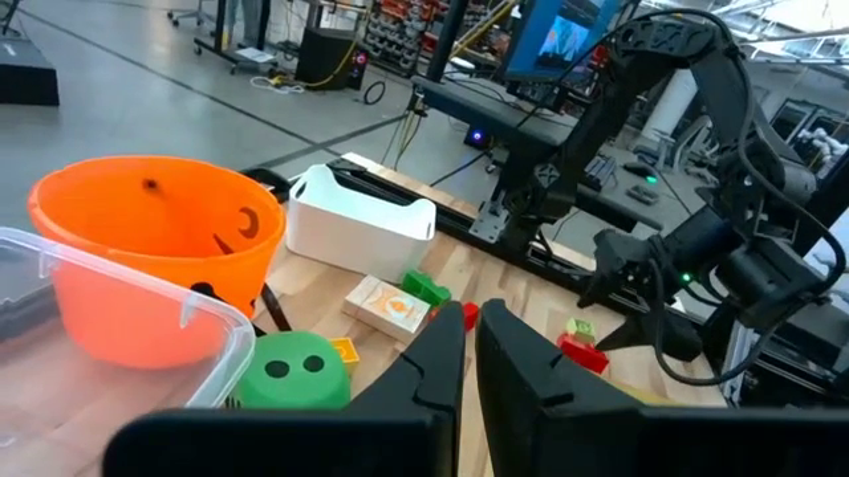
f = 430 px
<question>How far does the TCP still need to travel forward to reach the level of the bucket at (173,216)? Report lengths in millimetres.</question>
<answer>318 mm along the approach axis.</answer>
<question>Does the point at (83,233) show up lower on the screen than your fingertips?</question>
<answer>No.</answer>
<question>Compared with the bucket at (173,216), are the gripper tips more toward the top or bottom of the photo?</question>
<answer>The gripper tips are nearer the bottom of the photo than the bucket at (173,216).</answer>
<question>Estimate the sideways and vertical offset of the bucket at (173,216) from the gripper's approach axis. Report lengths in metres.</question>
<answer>The sideways and vertical offset from the gripper's axis to the bucket at (173,216) is 0.270 m to the left and 0.067 m down.</answer>
